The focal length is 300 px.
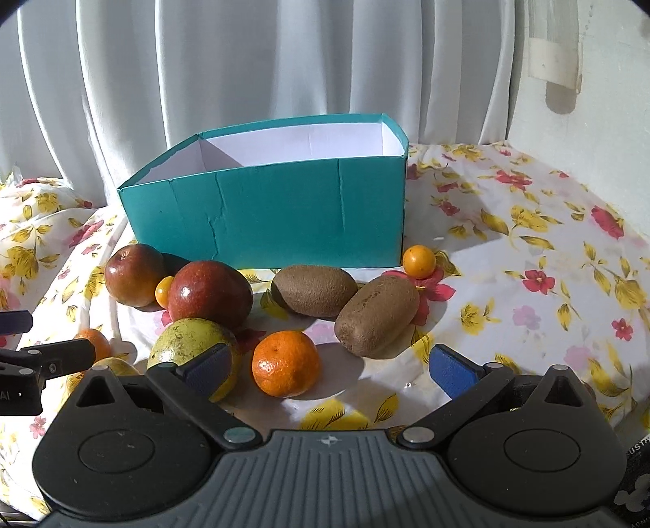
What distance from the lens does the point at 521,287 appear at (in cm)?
24.6

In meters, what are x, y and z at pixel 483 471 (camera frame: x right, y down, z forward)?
(0.028, 0.036, 0.041)

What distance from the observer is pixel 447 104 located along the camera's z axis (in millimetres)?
513

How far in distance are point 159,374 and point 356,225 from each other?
0.668ft

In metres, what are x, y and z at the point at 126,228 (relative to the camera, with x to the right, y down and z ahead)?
(-0.328, -0.074, 0.408)

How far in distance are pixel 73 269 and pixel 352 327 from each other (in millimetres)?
428

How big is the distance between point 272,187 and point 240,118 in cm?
34.7

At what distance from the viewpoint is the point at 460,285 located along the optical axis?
0.256 m

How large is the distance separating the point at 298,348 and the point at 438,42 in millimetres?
576

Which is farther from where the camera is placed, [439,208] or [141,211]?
[439,208]

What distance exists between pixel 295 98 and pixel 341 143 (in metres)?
0.173

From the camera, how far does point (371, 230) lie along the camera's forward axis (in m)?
0.257

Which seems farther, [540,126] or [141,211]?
[540,126]

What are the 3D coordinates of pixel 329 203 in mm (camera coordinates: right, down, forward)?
(0, -57, 241)

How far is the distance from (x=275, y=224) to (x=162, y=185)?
0.365ft

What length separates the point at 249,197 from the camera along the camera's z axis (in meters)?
0.240

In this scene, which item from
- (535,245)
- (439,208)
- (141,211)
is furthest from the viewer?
(439,208)

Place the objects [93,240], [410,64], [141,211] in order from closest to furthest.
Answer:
[141,211] → [93,240] → [410,64]

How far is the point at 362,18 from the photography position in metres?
0.382

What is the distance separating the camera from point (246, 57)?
0.408 metres

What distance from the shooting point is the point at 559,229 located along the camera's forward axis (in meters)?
0.315

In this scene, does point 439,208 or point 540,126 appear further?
point 540,126

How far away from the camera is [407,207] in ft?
1.202
